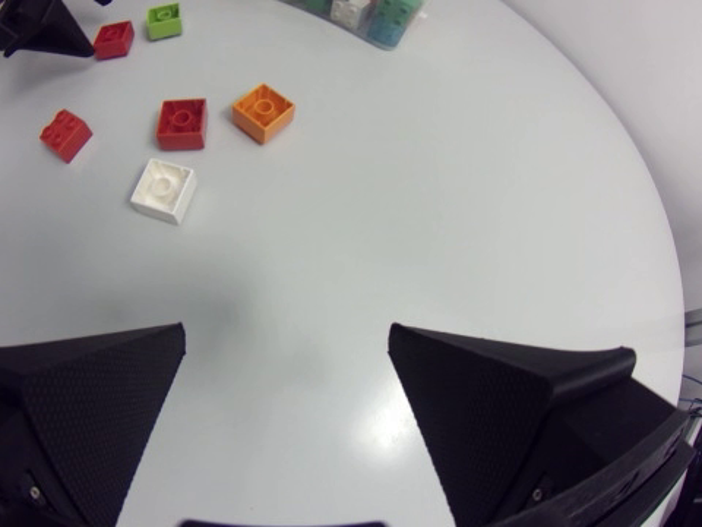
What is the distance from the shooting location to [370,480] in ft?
0.623

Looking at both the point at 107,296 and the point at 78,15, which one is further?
the point at 78,15

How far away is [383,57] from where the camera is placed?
0.910 feet

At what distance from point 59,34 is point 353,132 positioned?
24.2cm

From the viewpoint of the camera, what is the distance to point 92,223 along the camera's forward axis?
17.3cm

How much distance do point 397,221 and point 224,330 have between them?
13.8 cm

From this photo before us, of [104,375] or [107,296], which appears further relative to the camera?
[107,296]

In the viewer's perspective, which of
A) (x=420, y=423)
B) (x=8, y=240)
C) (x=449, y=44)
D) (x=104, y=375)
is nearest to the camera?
(x=104, y=375)

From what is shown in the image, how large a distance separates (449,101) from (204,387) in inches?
12.37

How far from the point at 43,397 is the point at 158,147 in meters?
0.215

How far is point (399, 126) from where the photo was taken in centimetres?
25.9

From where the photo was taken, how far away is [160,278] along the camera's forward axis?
0.181 meters

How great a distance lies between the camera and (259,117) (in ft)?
0.674

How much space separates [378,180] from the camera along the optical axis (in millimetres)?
240

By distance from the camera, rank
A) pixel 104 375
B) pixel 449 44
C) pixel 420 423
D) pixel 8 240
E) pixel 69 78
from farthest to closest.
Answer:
pixel 449 44 → pixel 69 78 → pixel 8 240 → pixel 420 423 → pixel 104 375

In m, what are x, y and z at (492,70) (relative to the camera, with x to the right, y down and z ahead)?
(0.181, -0.223, 0.326)

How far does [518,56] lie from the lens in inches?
14.28

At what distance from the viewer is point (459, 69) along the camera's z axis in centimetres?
30.7

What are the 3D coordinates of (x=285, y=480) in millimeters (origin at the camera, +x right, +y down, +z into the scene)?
(-34, 138, 175)

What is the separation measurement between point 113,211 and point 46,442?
19.6 centimetres

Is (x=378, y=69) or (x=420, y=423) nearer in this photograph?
(x=420, y=423)

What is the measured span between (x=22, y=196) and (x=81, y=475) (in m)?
0.248

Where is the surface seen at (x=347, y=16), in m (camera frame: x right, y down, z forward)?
(0.008, -0.235, 0.257)
